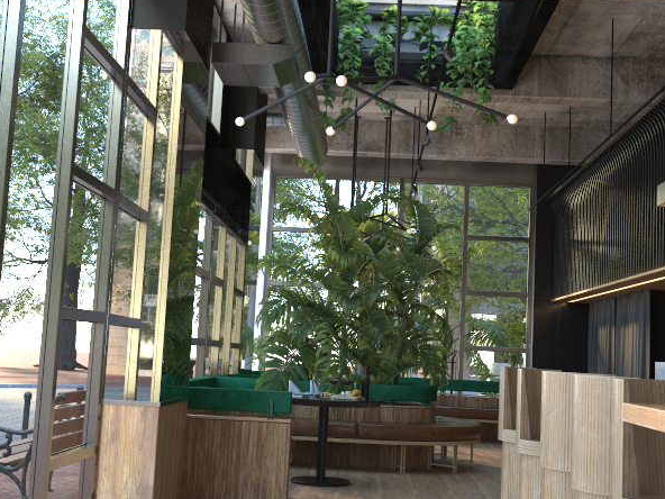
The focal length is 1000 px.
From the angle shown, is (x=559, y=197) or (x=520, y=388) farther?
(x=559, y=197)

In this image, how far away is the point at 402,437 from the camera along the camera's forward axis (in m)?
9.81

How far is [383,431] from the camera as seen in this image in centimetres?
979

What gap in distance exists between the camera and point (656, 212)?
30.5ft

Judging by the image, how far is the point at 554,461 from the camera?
4926 mm

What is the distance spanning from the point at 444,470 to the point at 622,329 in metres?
3.37

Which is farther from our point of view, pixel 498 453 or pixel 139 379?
pixel 498 453

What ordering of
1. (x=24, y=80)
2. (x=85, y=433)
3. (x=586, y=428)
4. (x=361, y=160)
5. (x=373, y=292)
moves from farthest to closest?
(x=361, y=160), (x=373, y=292), (x=85, y=433), (x=24, y=80), (x=586, y=428)

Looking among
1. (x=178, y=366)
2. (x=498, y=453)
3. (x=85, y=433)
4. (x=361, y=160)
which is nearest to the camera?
(x=85, y=433)

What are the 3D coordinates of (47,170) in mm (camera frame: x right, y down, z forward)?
(-1549, -431, 5418)

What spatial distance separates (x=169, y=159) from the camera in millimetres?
6672

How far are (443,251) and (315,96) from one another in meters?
5.47

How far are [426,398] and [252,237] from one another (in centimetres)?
256

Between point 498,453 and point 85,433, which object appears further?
point 498,453

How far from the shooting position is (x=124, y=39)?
22.0ft

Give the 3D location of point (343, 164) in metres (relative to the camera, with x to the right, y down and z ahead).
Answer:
(0.16, -1.27, 14.89)

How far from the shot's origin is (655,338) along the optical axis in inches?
444

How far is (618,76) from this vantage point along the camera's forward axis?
35.0 ft

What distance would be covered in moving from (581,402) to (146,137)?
3.66 metres

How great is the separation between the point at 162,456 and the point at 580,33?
6.03 meters

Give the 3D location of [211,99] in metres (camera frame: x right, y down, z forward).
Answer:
(-1.23, -1.52, 10.10)

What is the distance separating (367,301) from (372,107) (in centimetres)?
380

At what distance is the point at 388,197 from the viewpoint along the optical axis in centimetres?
1169
